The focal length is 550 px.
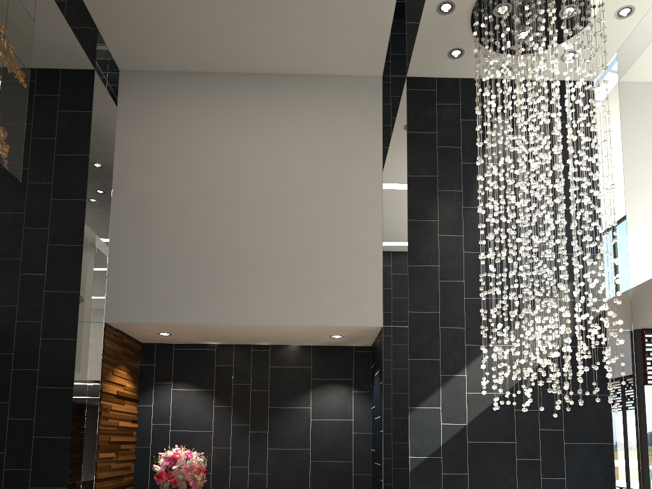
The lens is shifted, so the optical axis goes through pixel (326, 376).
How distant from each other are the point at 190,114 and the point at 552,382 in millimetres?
5359

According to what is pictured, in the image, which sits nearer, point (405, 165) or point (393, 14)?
point (393, 14)

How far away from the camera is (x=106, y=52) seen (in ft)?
21.0

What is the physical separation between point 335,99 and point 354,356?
3.25 meters

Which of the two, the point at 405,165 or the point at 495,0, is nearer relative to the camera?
the point at 495,0

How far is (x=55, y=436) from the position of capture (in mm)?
6143

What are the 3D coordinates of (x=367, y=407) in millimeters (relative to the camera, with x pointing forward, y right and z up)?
(7545, 564, -423)

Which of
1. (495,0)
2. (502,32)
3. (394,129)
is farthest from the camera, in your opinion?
(394,129)

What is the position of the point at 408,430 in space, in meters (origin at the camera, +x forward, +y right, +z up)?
(6.23, 0.94, -0.61)

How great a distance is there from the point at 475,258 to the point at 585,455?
102 inches

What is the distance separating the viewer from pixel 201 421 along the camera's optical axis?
7477mm

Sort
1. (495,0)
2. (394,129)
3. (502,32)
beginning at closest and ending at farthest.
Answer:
(495,0), (502,32), (394,129)

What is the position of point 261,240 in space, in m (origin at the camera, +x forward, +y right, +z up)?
(6.47, -0.76, 1.59)

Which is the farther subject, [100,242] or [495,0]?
[100,242]

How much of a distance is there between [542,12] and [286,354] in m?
4.77

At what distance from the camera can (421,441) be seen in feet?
20.4

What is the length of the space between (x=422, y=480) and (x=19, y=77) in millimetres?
5767

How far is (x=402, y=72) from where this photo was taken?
6688mm

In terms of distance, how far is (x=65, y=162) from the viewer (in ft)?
21.4

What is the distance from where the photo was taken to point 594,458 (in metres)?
6.23

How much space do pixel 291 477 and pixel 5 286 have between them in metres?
4.17

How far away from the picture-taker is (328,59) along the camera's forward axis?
647cm

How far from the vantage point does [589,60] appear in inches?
220
